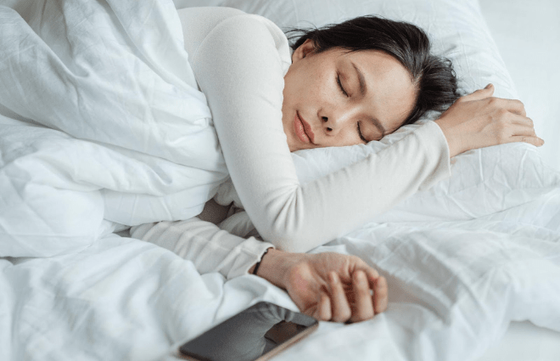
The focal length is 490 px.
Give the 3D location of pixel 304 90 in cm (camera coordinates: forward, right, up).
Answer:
(102, 5, 19)

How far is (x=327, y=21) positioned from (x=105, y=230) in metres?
0.93

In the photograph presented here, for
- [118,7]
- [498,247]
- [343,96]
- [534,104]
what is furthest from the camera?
[534,104]

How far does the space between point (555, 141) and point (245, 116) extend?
3.80 feet

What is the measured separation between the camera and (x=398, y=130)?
1.10m

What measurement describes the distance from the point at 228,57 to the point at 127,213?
0.34m

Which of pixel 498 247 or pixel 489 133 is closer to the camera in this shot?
pixel 498 247

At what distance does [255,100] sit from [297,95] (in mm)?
204

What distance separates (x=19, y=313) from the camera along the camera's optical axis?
647mm

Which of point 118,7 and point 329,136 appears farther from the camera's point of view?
point 329,136

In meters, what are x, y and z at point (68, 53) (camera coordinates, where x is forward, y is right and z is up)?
(0.83, -0.36, 0.22)

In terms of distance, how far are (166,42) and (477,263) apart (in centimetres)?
61

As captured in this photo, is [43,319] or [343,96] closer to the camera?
[43,319]

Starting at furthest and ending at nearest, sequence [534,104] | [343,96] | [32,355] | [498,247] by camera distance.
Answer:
[534,104]
[343,96]
[498,247]
[32,355]

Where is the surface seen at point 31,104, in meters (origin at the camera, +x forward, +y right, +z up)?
(0.82, -0.41, 0.13)

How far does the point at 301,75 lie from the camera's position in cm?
105

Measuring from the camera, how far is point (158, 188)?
2.82 feet

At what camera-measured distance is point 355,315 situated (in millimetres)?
671

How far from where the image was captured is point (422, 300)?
26.2 inches

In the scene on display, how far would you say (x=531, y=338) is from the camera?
64 cm

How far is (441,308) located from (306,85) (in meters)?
0.56

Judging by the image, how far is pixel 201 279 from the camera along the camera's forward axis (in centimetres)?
73

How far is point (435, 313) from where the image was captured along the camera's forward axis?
628 millimetres
